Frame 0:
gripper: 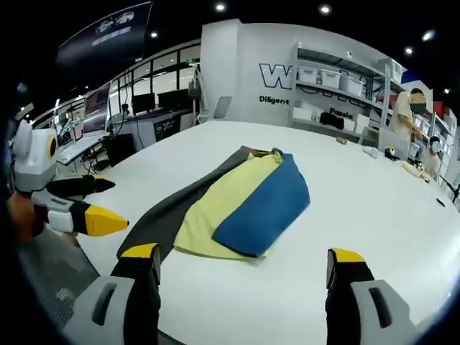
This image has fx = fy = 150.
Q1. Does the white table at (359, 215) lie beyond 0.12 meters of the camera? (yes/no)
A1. yes

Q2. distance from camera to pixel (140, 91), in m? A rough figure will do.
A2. about 3.35 meters

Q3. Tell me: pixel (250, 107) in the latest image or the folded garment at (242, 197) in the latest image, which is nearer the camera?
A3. the folded garment at (242, 197) in the latest image

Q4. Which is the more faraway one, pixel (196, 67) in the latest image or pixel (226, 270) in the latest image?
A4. pixel (196, 67) in the latest image

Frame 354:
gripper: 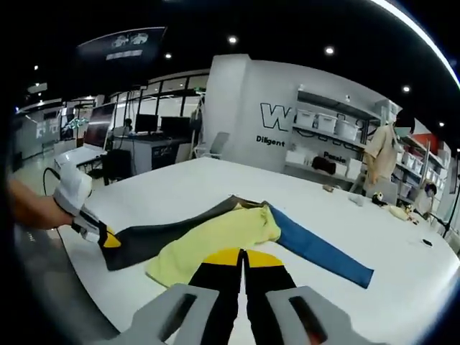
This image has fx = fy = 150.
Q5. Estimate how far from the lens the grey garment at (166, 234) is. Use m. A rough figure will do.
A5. about 0.33 meters

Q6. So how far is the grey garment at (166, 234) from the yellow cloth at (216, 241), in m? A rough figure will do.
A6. about 0.13 meters

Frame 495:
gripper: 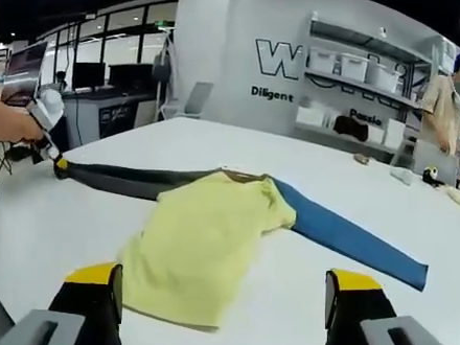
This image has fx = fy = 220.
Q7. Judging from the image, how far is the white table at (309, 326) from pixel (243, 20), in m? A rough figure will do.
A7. about 2.97 meters

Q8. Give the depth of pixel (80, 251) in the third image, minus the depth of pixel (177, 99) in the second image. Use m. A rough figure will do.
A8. -3.18 meters

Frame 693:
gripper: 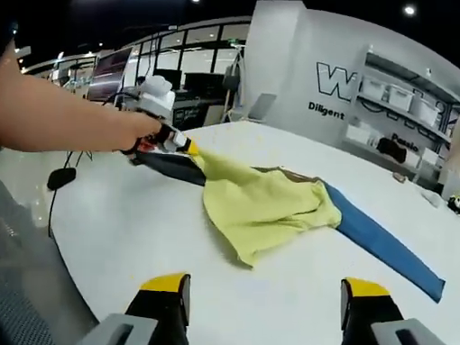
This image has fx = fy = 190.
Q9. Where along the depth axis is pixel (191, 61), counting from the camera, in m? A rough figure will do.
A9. about 3.71 meters

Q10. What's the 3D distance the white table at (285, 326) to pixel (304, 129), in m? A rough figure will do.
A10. about 2.71 meters

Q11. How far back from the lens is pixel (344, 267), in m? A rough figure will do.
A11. about 0.24 meters

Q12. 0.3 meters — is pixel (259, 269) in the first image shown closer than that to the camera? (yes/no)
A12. yes

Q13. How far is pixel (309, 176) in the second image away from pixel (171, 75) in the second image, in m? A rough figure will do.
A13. about 4.37 meters

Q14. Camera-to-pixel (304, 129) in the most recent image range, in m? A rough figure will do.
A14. about 2.54 meters

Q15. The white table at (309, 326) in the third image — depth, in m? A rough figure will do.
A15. about 0.20 meters

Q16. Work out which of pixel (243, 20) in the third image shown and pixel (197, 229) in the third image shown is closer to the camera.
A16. pixel (197, 229) in the third image shown

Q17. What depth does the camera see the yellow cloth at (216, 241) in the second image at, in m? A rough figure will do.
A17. about 0.33 meters

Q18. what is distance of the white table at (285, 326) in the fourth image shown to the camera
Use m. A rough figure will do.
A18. about 0.16 meters

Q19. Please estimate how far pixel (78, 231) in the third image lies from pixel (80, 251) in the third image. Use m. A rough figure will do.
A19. about 0.05 meters

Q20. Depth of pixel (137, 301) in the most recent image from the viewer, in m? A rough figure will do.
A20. about 0.06 meters

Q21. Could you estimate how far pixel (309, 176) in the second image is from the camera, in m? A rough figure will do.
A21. about 2.40 meters

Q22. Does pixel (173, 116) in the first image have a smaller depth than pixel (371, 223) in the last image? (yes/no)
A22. no

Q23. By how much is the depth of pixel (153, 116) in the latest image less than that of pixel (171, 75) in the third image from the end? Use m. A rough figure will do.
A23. 2.96 meters

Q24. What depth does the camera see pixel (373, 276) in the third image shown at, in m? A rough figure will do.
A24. about 0.28 meters

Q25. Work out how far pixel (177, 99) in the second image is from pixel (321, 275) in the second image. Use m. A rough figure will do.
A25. about 4.35 meters

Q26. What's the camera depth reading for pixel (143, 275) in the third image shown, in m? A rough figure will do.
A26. about 0.24 meters

